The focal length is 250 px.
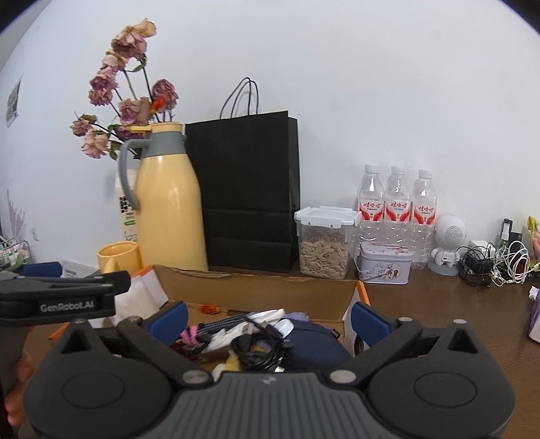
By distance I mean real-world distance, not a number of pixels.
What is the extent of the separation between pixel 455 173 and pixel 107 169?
1075 millimetres

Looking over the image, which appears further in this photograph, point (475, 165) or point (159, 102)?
point (475, 165)

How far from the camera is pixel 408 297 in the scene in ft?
1.329

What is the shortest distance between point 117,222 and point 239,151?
589 millimetres

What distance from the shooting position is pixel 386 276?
1.491 feet

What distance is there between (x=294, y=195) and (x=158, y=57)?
2.053ft

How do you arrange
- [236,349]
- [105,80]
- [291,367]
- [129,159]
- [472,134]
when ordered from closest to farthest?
[291,367] < [236,349] < [105,80] < [472,134] < [129,159]

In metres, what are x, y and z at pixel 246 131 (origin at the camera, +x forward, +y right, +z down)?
(0.475, -0.049, -0.229)

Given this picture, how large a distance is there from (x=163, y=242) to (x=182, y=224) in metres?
0.049

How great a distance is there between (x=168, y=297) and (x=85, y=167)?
0.789 m

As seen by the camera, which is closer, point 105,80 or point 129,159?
point 105,80

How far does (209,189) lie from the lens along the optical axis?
541 millimetres

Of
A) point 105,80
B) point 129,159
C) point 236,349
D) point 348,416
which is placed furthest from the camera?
point 129,159

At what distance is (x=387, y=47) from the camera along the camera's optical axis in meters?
0.415

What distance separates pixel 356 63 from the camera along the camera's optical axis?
45.4 cm

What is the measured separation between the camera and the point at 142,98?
1.384 ft

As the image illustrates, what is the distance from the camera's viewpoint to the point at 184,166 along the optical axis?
1.421 feet

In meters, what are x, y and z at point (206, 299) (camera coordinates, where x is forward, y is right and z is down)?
(0.385, -0.103, 0.089)

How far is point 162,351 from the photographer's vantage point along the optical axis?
65 millimetres

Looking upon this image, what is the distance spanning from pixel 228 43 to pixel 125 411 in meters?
0.746

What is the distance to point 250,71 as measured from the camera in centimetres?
52.4

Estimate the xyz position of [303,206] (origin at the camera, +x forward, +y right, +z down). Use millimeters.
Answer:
(600, 80, -90)
